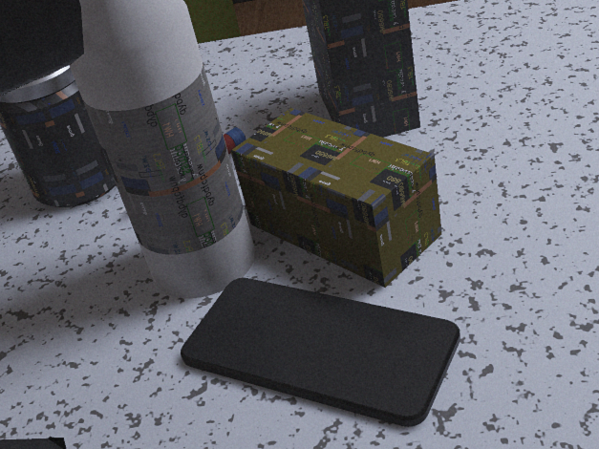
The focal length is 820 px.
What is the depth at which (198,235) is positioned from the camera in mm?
525

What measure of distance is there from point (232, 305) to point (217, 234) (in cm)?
4.7

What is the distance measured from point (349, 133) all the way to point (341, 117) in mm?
97

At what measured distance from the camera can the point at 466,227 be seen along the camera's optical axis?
1.846ft

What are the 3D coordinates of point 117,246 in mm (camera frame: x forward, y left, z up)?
(618, 139, -17)

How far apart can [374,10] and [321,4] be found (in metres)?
0.041

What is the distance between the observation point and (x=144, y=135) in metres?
0.475

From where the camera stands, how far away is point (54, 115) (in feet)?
2.023

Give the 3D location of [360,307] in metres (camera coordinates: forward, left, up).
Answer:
(0.509, -0.038, -0.052)

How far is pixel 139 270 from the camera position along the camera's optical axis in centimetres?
59.1

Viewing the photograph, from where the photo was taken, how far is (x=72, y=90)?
620 millimetres

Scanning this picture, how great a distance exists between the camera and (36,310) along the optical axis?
57.7 centimetres

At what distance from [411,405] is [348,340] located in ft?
0.204

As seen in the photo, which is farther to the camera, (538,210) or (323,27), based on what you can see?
(323,27)

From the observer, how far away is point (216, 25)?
2.366 m

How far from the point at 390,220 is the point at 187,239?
130mm

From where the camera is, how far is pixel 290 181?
536 mm

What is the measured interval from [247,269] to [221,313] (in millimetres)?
50

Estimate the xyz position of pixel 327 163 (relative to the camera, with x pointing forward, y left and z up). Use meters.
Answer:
(0.532, -0.018, 0.040)
